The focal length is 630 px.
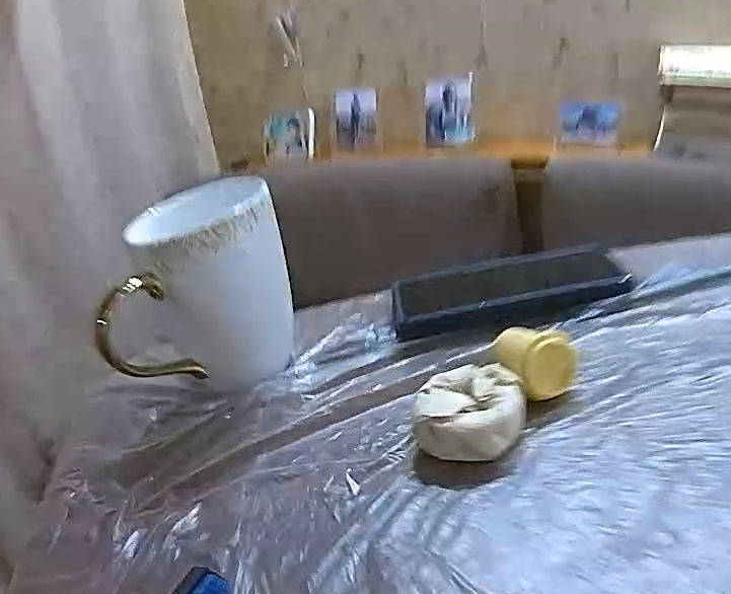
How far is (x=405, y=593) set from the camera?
23.0 centimetres

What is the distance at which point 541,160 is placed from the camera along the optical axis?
49.41 inches

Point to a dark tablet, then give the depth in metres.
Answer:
(511, 291), 0.397 metres

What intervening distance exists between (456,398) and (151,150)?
1.504m

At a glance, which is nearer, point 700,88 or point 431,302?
point 431,302

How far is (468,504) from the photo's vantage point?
0.871ft

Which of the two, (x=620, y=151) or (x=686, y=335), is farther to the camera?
(x=620, y=151)

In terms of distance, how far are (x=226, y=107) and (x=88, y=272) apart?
2.122 ft

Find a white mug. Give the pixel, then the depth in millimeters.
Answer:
(217, 283), 338 millimeters

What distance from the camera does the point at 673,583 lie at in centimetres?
20.0

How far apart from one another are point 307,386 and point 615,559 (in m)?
0.214

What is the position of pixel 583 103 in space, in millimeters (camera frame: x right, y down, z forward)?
(466, -449, 1298)

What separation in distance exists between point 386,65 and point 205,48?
1.927 feet

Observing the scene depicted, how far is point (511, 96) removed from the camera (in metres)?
1.393

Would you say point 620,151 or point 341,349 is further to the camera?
point 620,151

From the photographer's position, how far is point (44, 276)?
1.299 m

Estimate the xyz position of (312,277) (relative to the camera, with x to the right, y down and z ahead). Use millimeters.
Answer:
(-126, -48, 1482)

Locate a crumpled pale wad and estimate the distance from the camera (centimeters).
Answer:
[470,410], 29.0 centimeters

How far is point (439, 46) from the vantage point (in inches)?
55.68

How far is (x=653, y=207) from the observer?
105.9 cm
